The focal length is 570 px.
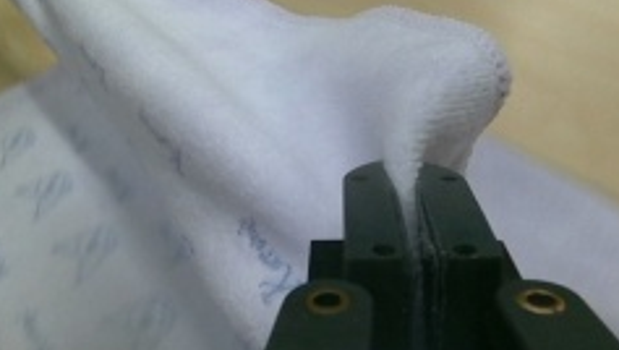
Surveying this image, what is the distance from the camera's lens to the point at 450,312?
7.6 cm

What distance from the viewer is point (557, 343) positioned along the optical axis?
2.35 inches

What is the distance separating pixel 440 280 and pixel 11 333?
21.2cm

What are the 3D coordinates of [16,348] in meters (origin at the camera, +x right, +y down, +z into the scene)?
(-0.113, 0.067, 0.227)

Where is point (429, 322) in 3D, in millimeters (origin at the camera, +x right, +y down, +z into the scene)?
(18, 21, 81)

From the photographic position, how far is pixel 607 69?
27.4cm

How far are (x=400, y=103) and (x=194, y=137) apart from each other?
6.1 cm

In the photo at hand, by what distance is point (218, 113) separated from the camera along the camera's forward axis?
0.519 ft

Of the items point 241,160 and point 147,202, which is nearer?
point 241,160

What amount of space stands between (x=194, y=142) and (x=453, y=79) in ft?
0.237

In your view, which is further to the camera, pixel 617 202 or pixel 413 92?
pixel 617 202

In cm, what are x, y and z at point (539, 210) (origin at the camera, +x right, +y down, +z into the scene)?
(9.2, 1.4, 22.2)

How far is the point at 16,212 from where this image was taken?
0.285 m

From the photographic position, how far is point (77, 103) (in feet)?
1.087

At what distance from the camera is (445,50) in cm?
12.5

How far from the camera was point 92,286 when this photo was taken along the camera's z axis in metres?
0.243

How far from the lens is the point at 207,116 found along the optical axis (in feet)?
0.522

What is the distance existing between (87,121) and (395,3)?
19.4 centimetres

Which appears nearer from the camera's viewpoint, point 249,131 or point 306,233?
point 306,233

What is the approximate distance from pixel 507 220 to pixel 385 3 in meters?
0.185

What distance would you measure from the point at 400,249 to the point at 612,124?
0.706 ft

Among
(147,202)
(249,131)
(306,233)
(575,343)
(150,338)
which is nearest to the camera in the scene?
(575,343)

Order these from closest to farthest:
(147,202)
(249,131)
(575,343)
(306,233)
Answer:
1. (575,343)
2. (306,233)
3. (249,131)
4. (147,202)
